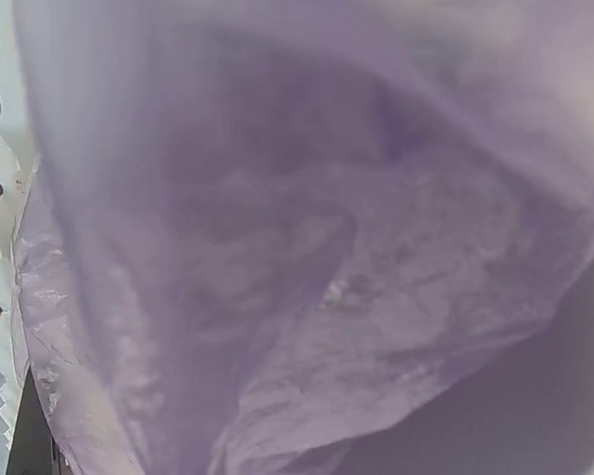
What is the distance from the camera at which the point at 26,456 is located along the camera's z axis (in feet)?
0.463

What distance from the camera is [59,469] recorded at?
14.7 cm

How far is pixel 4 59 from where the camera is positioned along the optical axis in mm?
402

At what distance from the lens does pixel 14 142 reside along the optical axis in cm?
46.6
